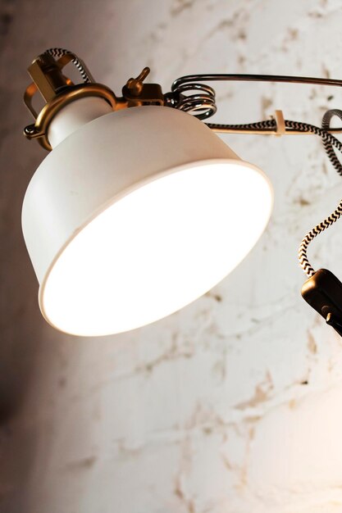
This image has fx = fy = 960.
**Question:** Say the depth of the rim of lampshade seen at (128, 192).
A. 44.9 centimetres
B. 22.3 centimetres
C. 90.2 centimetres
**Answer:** A

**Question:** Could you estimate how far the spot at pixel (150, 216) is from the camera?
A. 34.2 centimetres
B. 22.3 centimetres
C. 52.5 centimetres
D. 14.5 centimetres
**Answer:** C

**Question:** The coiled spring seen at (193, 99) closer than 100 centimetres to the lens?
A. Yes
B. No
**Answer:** A

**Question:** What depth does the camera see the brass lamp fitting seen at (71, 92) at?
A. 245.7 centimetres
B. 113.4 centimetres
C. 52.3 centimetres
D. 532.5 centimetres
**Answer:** C

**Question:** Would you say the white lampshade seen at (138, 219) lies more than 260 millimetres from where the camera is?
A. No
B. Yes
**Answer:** B

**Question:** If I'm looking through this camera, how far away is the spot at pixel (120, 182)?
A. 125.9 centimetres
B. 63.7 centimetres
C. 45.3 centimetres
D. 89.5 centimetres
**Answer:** C

